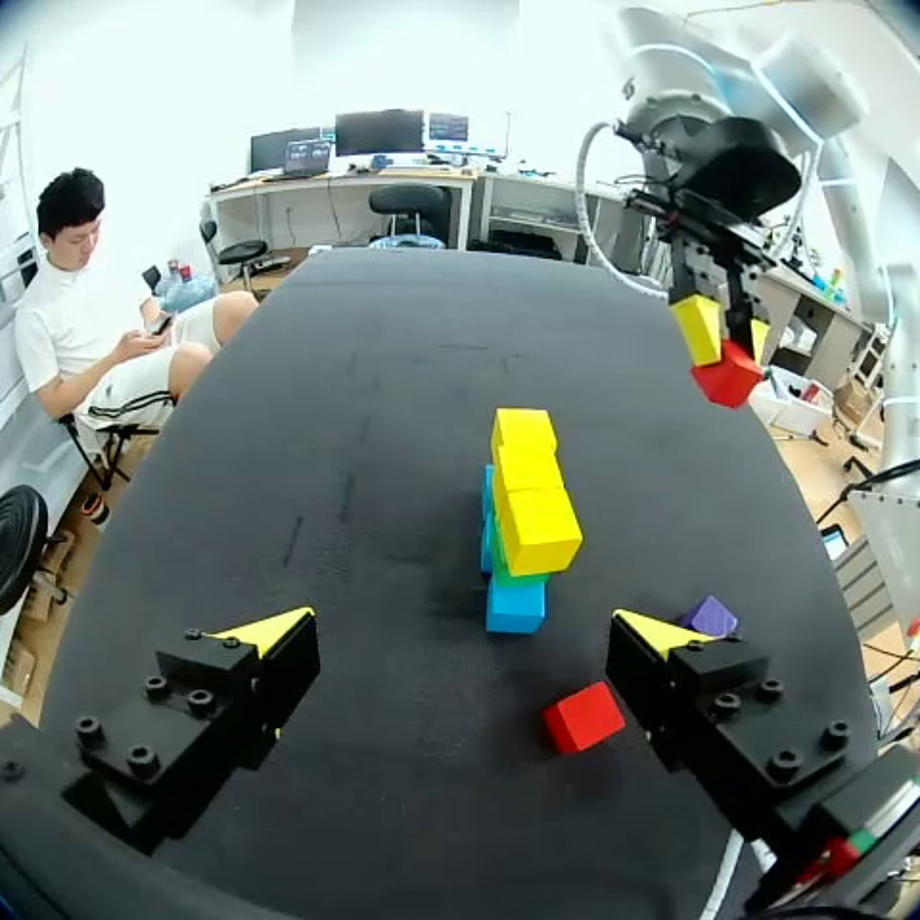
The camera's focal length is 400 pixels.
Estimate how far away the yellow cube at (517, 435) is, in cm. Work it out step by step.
Physical span ~ 3.4 cm
Endpoints: (493, 435), (552, 435)
Span in the image = 552 - 493 = 59 px
Depth = focal length * physical span / span in the image = 400 * 3.4 / 59 = 23.1 cm
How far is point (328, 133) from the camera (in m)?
1.955
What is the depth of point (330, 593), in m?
0.241
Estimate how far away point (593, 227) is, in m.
2.348
